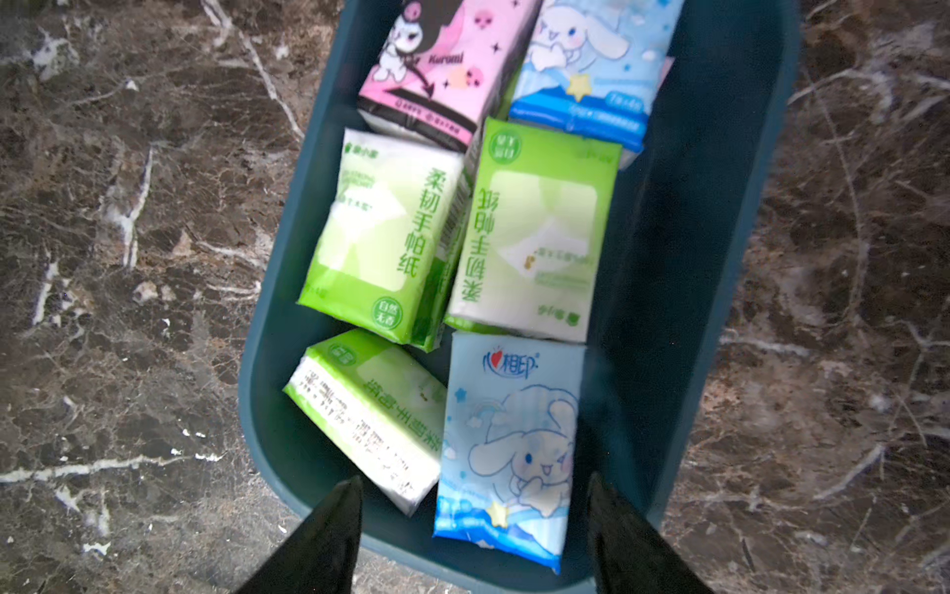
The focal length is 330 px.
> Which is closer to the fingertips of the gripper in this image, the blue cartoon pack at (512, 378) or the pink cartoon pack at (453, 48)?
The blue cartoon pack.
> What lateral direction should the gripper take to approach the green pack at (371, 397)?
Left.
> Vertically in the image, from the pink cartoon pack at (453, 48) to the green pack at (371, 397): up or down?
Down.
